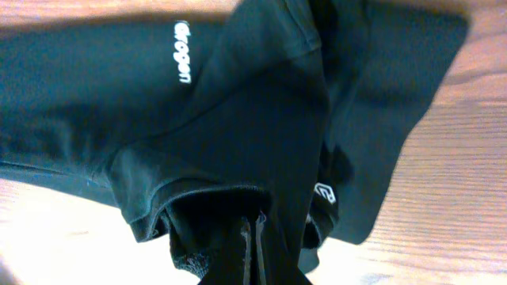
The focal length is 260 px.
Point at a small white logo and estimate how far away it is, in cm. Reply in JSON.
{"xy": [182, 30], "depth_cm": 20.3}
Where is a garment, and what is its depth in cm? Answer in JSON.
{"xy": [116, 117], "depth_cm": 23.5}
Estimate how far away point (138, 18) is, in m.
0.211
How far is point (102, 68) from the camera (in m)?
0.224
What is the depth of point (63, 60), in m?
0.229
